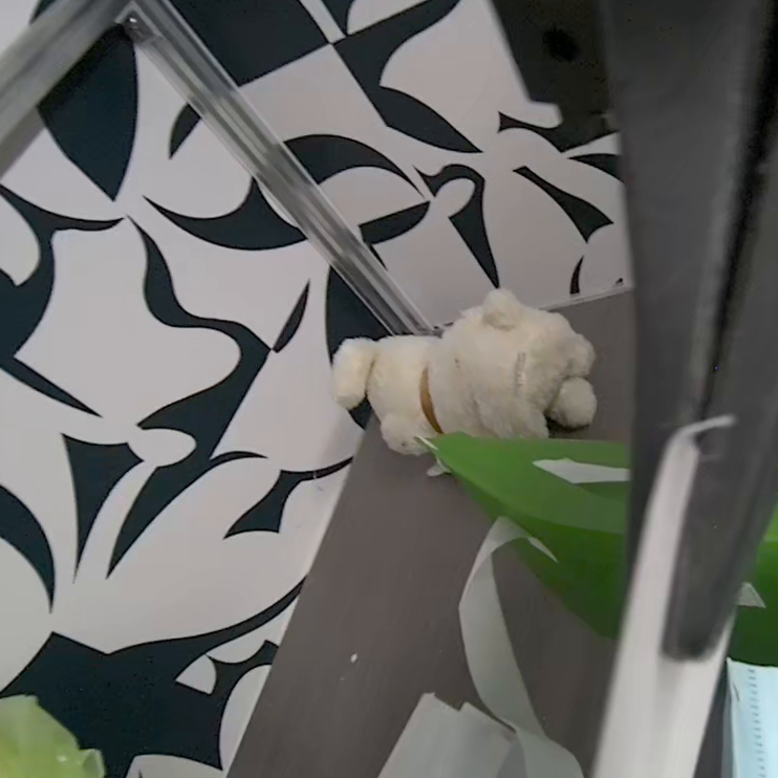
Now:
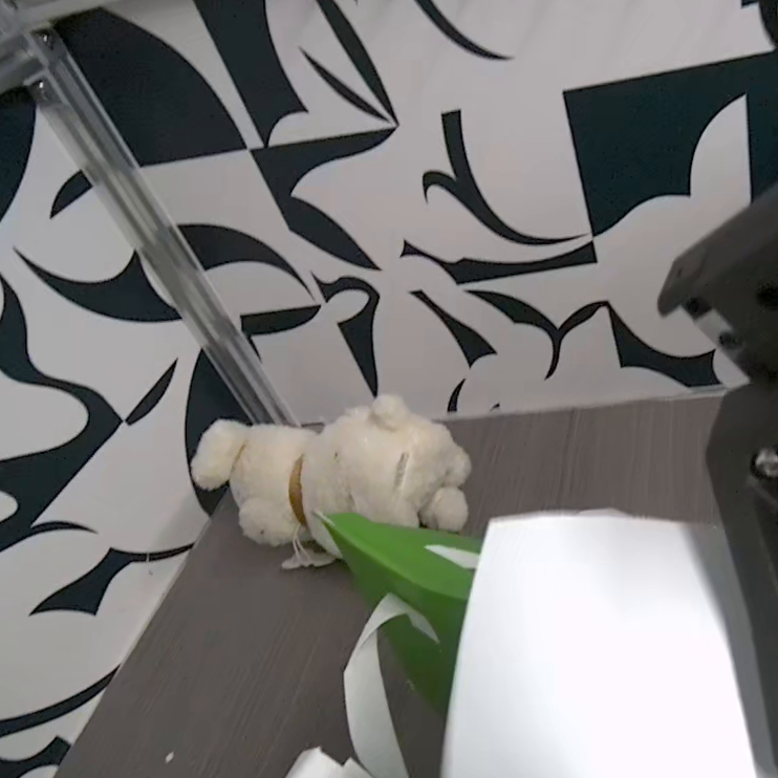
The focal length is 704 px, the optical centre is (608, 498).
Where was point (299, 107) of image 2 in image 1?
out of view
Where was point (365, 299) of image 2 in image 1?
[471, 186]
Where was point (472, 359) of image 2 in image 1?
[587, 233]
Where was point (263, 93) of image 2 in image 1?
out of view
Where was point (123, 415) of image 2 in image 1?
[270, 344]
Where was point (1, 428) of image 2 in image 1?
[167, 372]
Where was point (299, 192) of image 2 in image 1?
[387, 80]
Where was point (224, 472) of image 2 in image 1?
[359, 390]
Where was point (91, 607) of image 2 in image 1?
[274, 526]
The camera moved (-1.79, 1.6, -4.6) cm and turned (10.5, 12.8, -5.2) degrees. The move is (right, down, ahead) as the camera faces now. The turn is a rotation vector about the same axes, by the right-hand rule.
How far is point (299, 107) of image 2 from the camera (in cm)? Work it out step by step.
In image 1: out of view, so can't triangulate
Estimated depth: about 68.4 cm
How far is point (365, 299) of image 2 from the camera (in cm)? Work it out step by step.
In image 1: (471, 186)
Lens distortion: small, but non-square pixels can throw off triangulation
Estimated depth: about 82.9 cm
